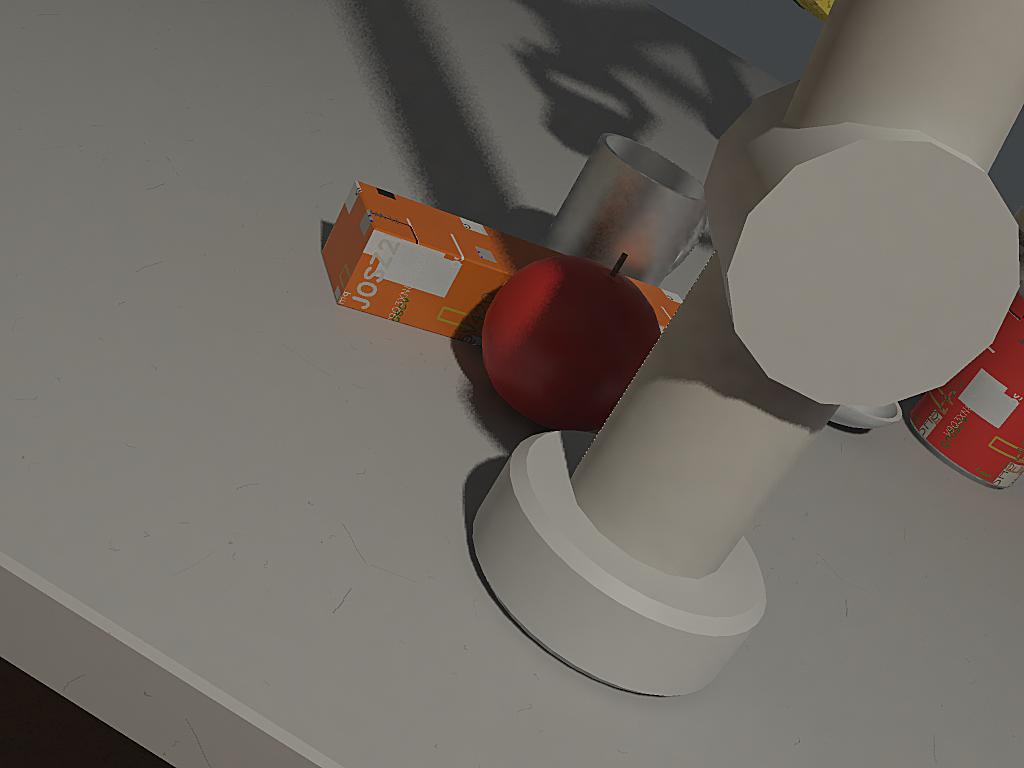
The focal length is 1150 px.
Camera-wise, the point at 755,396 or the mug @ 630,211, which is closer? the point at 755,396
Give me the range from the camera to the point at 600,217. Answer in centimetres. 57.2 centimetres
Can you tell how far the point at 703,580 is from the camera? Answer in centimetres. 36.5 centimetres
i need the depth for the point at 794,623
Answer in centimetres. 44.5 centimetres
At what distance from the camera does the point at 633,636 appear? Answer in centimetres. 34.3 centimetres
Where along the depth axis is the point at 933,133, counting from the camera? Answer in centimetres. 29.2 centimetres
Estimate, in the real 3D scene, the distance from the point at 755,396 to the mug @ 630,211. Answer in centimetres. 25.4 centimetres
